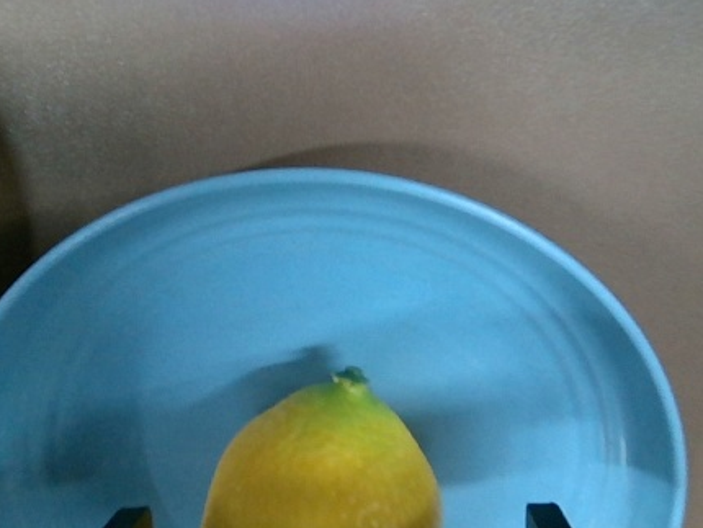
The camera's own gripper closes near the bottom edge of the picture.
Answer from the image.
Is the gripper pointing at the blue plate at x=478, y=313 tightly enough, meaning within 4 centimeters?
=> No.
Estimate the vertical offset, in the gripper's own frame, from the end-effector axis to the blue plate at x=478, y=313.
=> It's 5.2 centimeters up in the gripper's frame.
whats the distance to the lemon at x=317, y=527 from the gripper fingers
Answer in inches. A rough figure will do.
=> About 1 inch.
